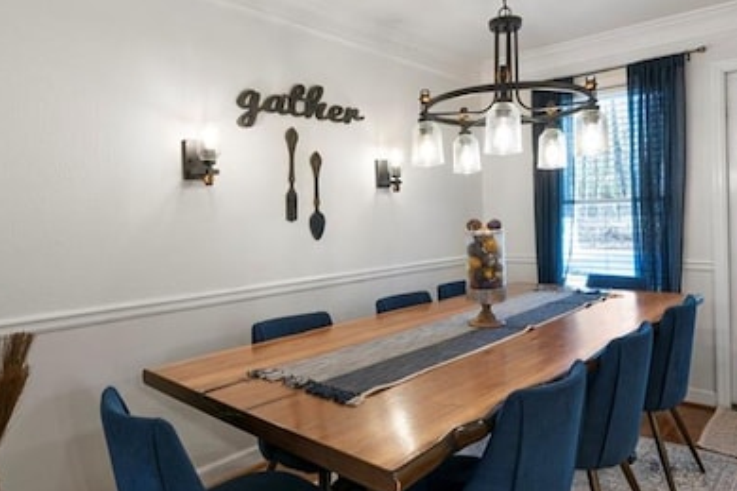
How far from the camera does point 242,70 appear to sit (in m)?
2.95

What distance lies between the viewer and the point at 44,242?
7.57 feet

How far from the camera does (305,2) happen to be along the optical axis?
3.11 meters

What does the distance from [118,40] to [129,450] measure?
1.88 metres

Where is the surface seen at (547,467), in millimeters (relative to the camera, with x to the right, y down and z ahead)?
(485, 593, 1487)

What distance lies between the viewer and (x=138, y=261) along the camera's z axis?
2.60 m

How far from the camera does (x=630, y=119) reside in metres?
3.71

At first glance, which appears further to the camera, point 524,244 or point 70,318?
point 524,244

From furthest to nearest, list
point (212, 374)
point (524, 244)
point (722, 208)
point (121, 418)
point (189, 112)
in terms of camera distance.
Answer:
point (524, 244)
point (722, 208)
point (189, 112)
point (212, 374)
point (121, 418)

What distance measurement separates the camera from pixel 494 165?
15.2 ft

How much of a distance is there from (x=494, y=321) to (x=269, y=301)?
4.22ft

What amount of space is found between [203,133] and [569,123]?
2759 millimetres

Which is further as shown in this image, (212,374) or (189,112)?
(189,112)

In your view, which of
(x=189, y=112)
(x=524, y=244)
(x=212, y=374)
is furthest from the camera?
(x=524, y=244)

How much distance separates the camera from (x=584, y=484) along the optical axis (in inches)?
107

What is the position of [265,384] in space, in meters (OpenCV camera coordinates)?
(-0.33, 0.44, 1.83)

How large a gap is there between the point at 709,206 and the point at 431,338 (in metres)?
2.41

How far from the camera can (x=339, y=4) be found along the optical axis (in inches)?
127

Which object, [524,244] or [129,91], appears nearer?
[129,91]

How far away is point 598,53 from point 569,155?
0.79 m

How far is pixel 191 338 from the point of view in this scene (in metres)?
2.80

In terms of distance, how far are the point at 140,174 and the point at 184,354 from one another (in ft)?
2.94

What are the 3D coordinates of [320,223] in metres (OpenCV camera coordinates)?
(-0.29, -0.14, 3.36)
